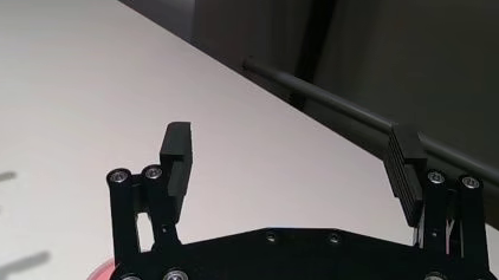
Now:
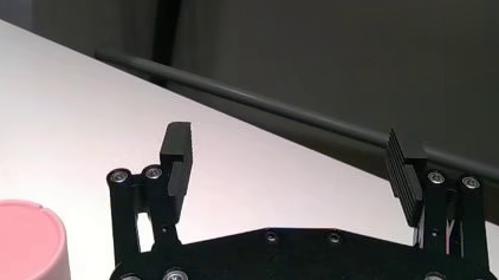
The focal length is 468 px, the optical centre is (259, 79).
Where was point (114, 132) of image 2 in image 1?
[255, 158]
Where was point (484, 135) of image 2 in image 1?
out of view
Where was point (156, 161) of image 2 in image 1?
[295, 196]
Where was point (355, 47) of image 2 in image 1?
out of view
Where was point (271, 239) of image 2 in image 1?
on the gripper
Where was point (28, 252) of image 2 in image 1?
out of view
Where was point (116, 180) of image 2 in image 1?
on the gripper
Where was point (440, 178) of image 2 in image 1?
on the gripper
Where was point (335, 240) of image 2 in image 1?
on the gripper
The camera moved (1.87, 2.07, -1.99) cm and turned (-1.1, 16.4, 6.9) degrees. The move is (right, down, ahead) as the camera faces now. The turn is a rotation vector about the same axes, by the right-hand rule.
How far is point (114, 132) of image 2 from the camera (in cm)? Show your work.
Match in image 1: (255, 158)
Lens distortion: small
With the camera's turn undone = (255, 158) rotated by (1.1, -16.4, -6.9) degrees = (127, 160)
Shift in y = 160 − 132 = 28 px
Pixels from centre = 160 − 79 = 81 px
Depth = (focal length × move down − pixels from centre × move ahead) / shift = (468 × 2.07 − 81 × (-1.99)) / 28 = (968.76 − (-161.19)) / 28 = 1129.95 / 28 = 40.4 cm
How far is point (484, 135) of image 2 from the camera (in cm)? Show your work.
Match in image 1: out of view, so can't triangulate
Depth by eye ≈ 87.3 cm
